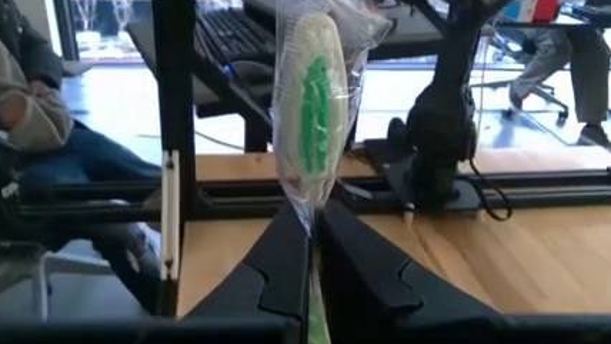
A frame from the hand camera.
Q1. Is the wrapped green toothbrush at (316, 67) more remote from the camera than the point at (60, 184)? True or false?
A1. false

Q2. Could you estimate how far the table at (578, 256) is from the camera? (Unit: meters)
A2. The depth is 0.617m.

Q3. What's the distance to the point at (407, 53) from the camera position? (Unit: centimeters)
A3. The camera is 101.3cm from the point at (407, 53).

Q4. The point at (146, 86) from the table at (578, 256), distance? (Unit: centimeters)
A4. Approximately 299.8cm.

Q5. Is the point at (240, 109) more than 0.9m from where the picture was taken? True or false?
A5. false

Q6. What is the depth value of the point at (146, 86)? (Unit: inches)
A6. Roughly 123.4in from the viewpoint.

